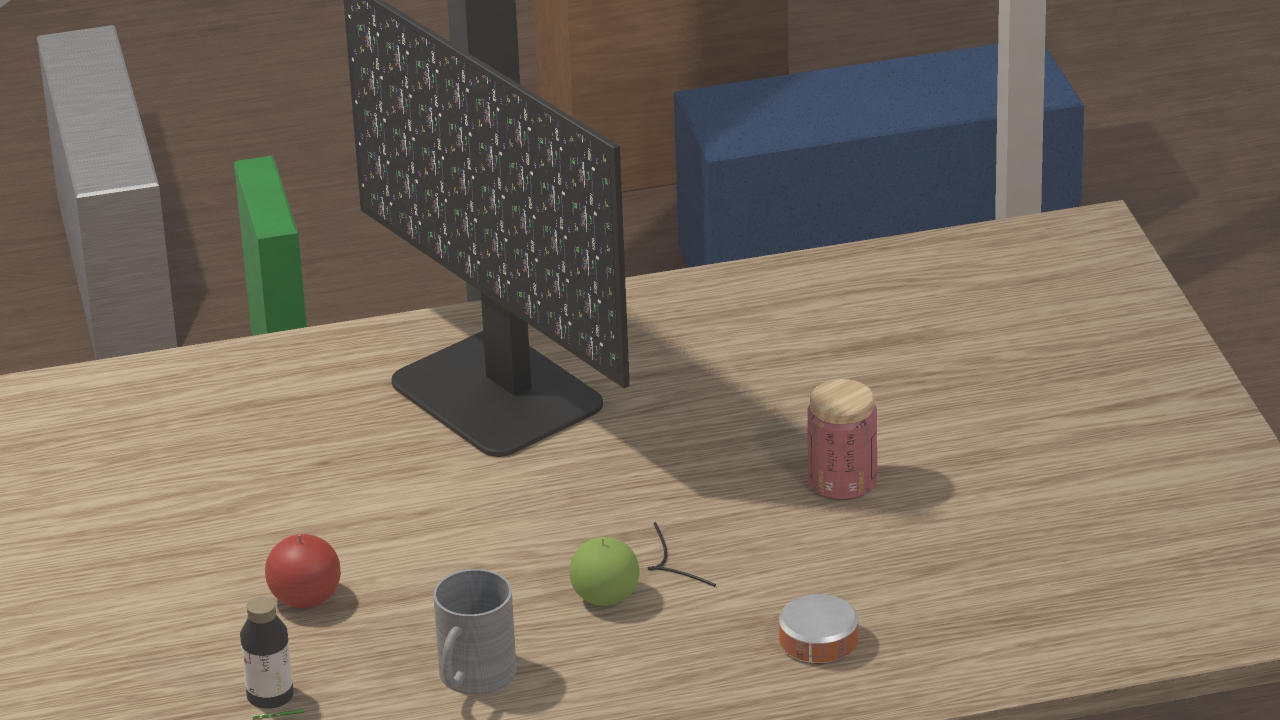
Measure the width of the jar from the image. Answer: Roughly 0.08 m.
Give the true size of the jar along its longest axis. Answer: Roughly 0.13 m.
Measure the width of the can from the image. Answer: Roughly 0.08 m.
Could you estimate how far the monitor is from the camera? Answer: Roughly 4.77 m.
